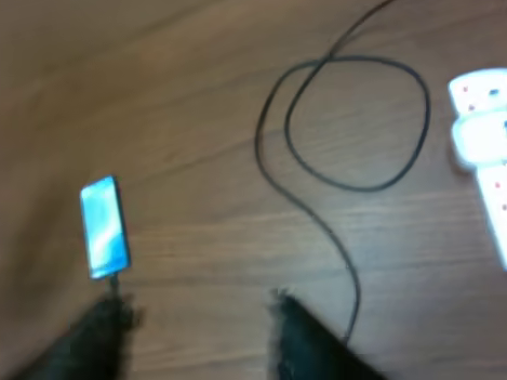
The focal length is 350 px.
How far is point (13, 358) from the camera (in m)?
0.599
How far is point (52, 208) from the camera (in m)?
0.644
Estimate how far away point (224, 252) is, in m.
0.478
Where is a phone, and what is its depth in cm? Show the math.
Position in the image: (102, 212)
Edges: (98, 180), (110, 274)
Size in pixels = √((110 - 98)² + (274 - 180)²) = 95 px
True size ≈ 15.9 cm
Distance = focal length · true size / size in pixels = 350 · 15.9 / 95 = 58.6 cm
